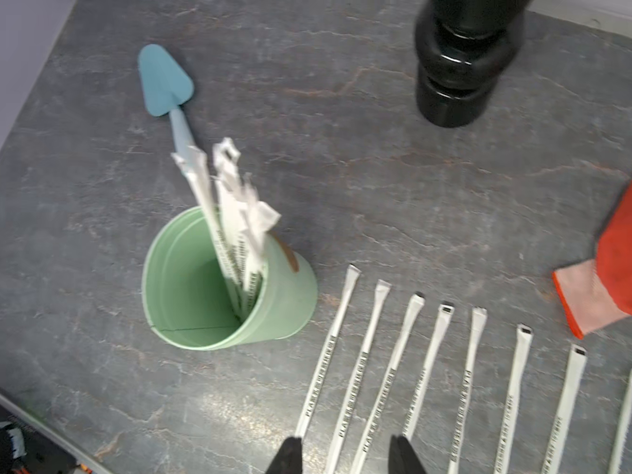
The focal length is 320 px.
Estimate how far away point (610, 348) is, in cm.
33.2
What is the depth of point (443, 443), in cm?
34.4
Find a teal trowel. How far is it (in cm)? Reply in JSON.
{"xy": [167, 84], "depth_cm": 44.8}
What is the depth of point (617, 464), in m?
0.311
